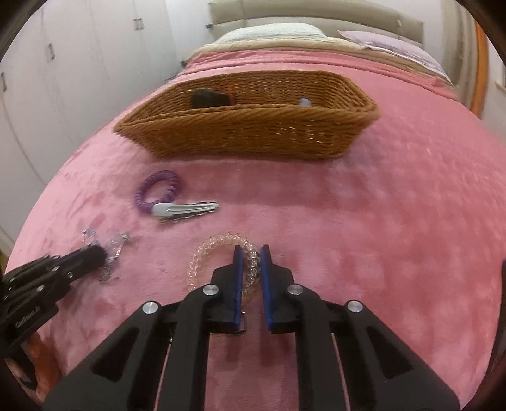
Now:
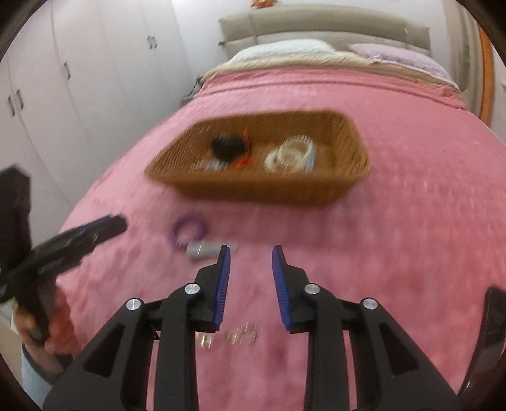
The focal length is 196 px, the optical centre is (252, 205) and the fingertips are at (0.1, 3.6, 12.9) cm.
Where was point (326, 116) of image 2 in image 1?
[320, 76]
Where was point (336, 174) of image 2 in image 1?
[341, 111]
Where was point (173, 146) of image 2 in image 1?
[149, 104]
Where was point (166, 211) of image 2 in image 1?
[135, 174]
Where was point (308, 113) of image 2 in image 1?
[300, 72]
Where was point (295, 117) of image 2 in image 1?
[285, 75]
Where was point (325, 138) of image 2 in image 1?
[320, 99]
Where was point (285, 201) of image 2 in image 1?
[276, 155]
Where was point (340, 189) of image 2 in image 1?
[343, 138]
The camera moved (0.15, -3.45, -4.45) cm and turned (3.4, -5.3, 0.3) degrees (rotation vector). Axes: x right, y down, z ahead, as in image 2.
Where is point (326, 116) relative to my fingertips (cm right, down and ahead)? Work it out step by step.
Match in image 1: (320, 76)
Lens distortion: too large to triangulate
Estimated depth ≈ 27.8 cm
Right of the camera ≈ 12.0 cm
Down from the camera ≈ -14.5 cm
Offset = (right, down, depth) - fingertips = (12.0, -14.5, 27.8) - (0.1, 3.6, 12.9) = (11.9, -18.1, 14.9) cm
Would closing now pinch that exact spot? no
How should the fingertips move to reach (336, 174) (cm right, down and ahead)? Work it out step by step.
Match in image 1: (341, 111)
Lens distortion: too large to triangulate
Estimated depth ≈ 16.4 cm
Right of the camera ≈ 7.7 cm
Down from the camera ≈ -2.9 cm
Offset = (right, down, depth) - fingertips = (7.7, -2.9, 16.4) - (0.1, 3.6, 12.9) = (7.6, -6.5, 3.5) cm
Would closing now pinch that exact spot? no
